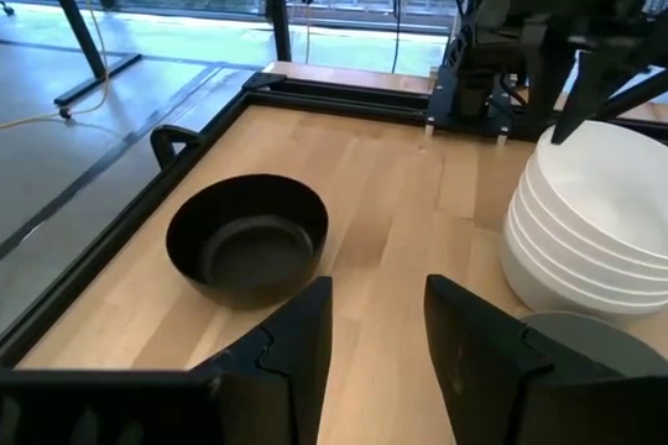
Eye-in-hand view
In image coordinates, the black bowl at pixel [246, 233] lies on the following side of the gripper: left.
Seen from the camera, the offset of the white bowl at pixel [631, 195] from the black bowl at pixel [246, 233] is 0.371 metres to the right, 0.035 metres up and 0.104 metres back.
